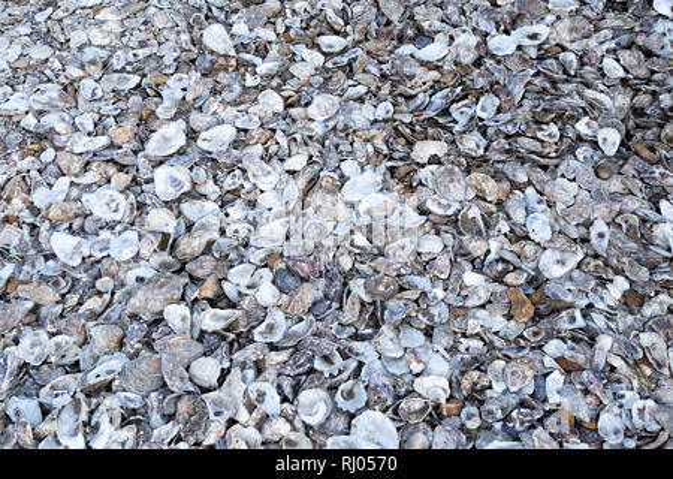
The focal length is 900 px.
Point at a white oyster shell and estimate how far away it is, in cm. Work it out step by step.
Pixel: (376, 430)
Endpoints: (353, 419), (398, 440)
Apparent span = √((398 − 353)² + (440 − 419)²) = 50 px
Physical span ≈ 7.0 cm
Depth = focal length × physical span / apparent span = 900 × 7.0 / 50 = 126.0 cm
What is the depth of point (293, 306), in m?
1.386
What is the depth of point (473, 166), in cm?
154.8
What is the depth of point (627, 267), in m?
1.421
